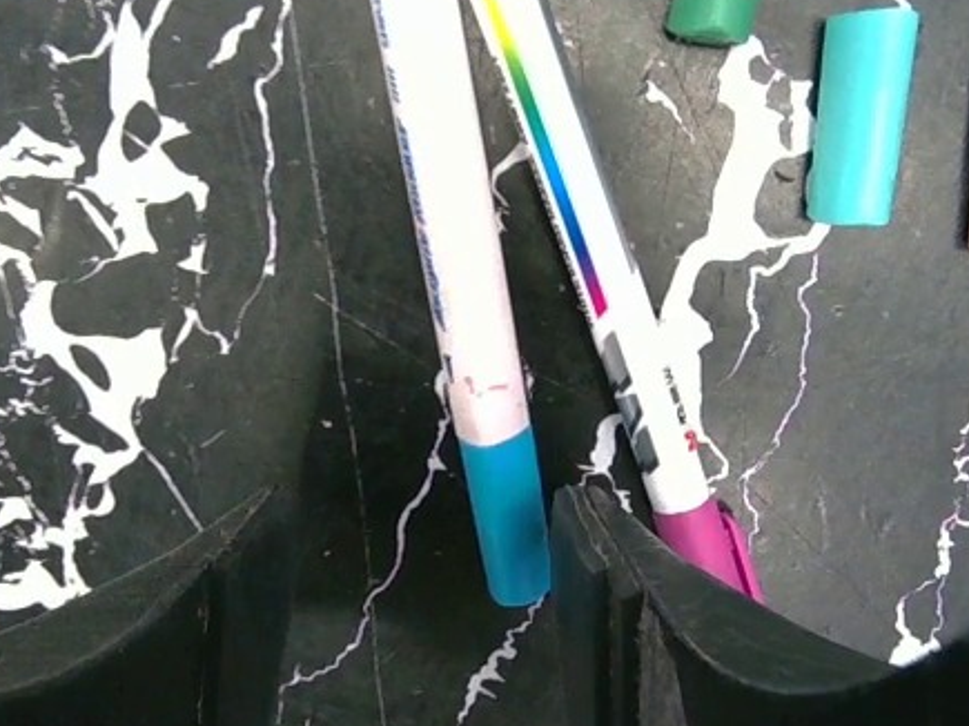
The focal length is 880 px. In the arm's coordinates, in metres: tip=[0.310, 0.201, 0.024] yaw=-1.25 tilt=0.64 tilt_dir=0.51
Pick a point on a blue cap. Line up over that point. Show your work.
Blue cap: pixel (502, 473)
Where the gripper would land: (432, 483)
Gap right in the image ~ 0.013 m
Gap up in the image ~ 0.005 m
Image right, in the arm's axes = (cos(yaw), sin(yaw)) = (cos(-1.25), sin(-1.25)) = (0.315, -0.949)
Image up, in the arm's axes = (-sin(yaw), cos(yaw)) = (0.949, 0.315)
Move = gap right * image right + gap up * image up = 0.013 * (0.315, -0.949) + 0.005 * (0.949, 0.315) = (0.009, -0.011) m
New position = tip + move = (0.310, 0.201) + (0.009, -0.011) = (0.319, 0.190) m
Distance to move = sqrt(0.009**2 + (-0.011)**2) = 0.014 m
Lined up already (within 0.02 m)? 0.014 < 0.02, so yes
